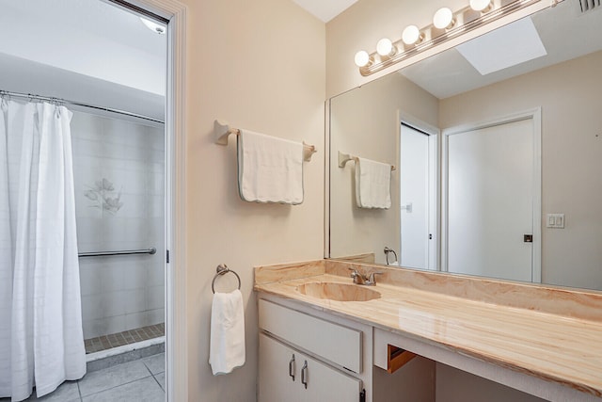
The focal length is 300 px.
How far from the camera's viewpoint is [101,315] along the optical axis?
8.40 ft

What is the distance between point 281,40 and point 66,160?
5.53 feet

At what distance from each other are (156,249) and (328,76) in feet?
7.33

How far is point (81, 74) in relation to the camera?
1.87 meters

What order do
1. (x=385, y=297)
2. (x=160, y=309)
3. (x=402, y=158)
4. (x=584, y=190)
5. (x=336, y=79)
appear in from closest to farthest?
(x=584, y=190)
(x=385, y=297)
(x=402, y=158)
(x=336, y=79)
(x=160, y=309)

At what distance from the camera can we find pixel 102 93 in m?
2.18

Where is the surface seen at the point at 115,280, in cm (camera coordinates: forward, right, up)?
(265, -164, -70)

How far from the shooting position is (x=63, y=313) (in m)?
2.03

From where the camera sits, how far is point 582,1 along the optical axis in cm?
106

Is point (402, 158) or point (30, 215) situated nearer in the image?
point (402, 158)

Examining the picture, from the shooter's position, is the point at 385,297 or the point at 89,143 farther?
the point at 89,143

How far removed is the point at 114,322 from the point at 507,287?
9.58ft

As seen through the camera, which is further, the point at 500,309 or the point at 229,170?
the point at 229,170

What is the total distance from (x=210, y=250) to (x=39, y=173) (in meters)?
1.43

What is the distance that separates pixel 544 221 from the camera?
1.14 metres

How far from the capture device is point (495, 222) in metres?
1.27

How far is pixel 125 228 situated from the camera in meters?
2.72

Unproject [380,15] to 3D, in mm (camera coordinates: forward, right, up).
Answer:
(1640, 434, 1011)

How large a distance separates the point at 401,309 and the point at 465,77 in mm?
1058

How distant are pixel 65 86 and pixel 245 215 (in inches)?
65.0

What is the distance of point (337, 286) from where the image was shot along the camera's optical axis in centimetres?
161

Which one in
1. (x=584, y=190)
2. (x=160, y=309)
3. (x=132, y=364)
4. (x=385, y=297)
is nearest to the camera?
(x=584, y=190)

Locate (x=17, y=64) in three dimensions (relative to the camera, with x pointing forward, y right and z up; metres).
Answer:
(1.75, -1.65, 0.79)
